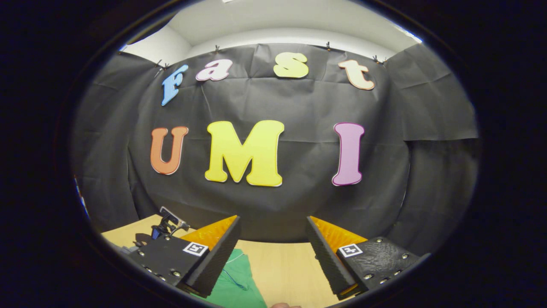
what depth is pixel (310, 159) at
Options: 28 cm | 54 cm
54 cm
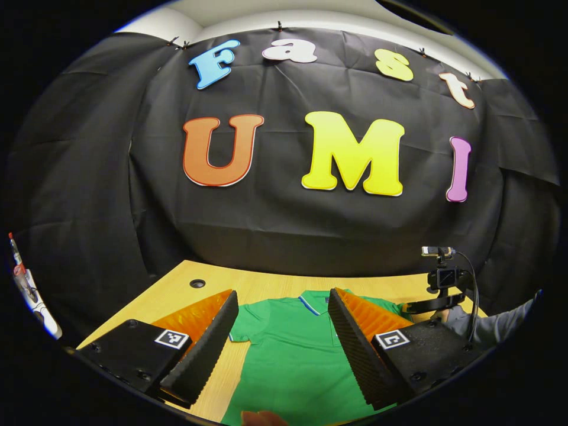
what depth is pixel (351, 115) at
Options: 89 cm | 53 cm
53 cm
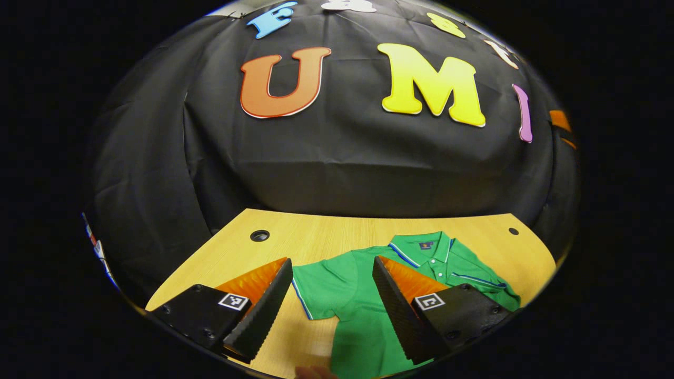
what depth is pixel (429, 256) at
Options: 31 cm | 63 cm | 128 cm | 15 cm
31 cm
